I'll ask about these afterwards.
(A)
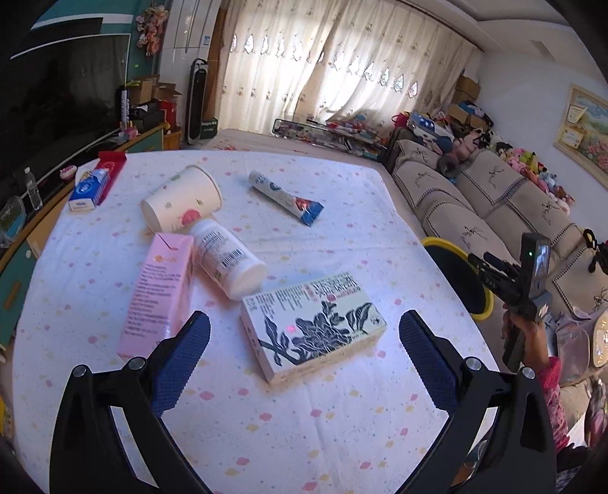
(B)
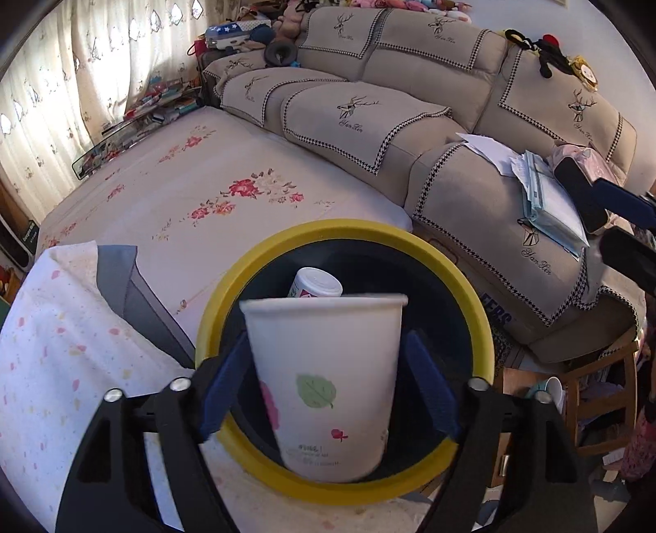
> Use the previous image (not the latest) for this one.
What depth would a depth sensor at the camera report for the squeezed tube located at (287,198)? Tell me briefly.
About 33.1 cm from the camera.
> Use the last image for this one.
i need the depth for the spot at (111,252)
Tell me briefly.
Looks like 21.9 cm.
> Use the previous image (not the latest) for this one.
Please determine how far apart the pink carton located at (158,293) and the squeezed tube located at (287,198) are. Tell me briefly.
~22.7 cm
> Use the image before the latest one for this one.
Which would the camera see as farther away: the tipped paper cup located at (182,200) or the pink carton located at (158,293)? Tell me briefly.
The tipped paper cup, by depth.
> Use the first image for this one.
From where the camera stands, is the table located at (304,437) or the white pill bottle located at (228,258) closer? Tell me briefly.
The table sits closer.
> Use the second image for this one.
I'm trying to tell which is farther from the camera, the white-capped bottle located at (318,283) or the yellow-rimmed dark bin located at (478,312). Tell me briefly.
Farther: the white-capped bottle
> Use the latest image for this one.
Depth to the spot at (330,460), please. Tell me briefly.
It's 8.9 cm away.
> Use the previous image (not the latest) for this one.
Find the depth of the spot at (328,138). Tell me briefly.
About 233.2 cm from the camera.
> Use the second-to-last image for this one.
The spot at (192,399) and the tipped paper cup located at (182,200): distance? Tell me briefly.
About 20.7 cm, straight-line.
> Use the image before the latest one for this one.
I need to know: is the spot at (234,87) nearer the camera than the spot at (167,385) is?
No.
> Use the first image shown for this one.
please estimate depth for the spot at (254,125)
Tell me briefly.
Looks like 249.2 cm.
